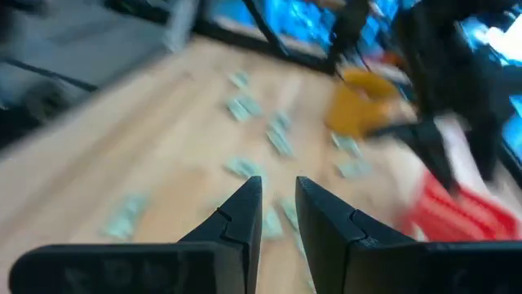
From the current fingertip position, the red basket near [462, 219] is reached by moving 26 centimeters to the right, 16 centimeters down and 20 centimeters forward.
